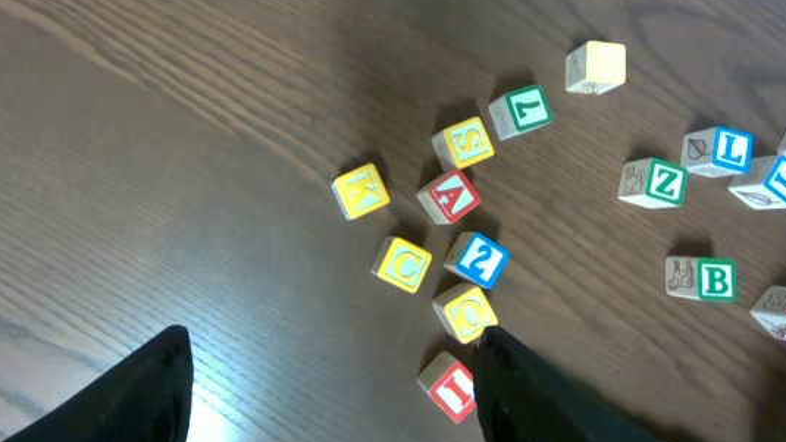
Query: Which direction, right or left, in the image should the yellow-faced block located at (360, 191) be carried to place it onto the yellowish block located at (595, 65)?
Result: right
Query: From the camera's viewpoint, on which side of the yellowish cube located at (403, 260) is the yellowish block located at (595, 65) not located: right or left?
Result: left
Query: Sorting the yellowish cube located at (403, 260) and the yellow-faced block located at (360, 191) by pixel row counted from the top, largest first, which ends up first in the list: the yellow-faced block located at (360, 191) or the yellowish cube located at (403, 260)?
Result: the yellowish cube
